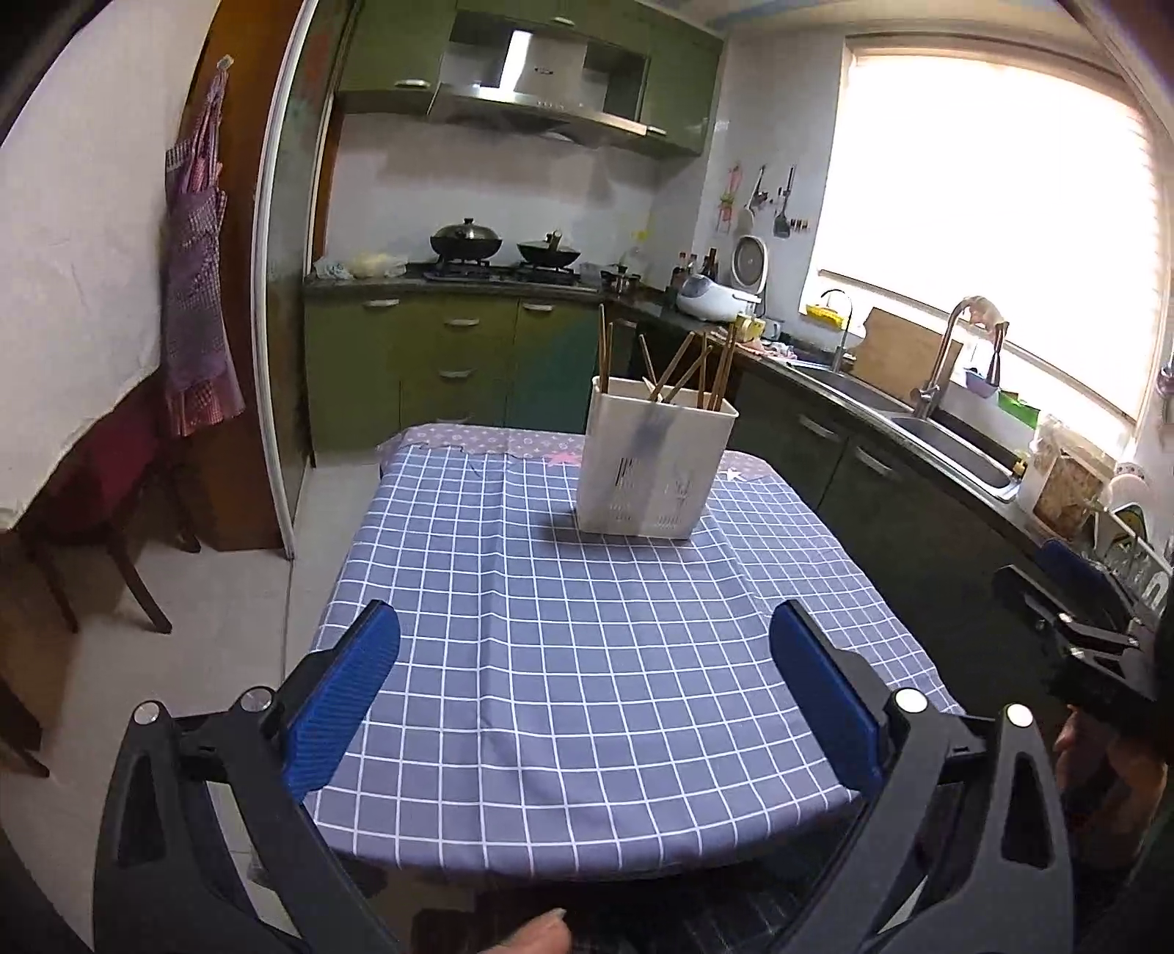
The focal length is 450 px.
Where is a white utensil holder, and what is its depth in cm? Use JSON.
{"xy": [655, 464], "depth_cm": 44.6}
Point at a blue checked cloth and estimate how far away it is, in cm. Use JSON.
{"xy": [588, 661], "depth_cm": 33.7}
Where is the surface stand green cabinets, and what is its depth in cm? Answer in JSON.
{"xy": [441, 368], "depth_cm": 175.1}
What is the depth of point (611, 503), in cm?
46.9
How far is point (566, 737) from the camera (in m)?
0.273
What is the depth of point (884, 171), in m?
1.097
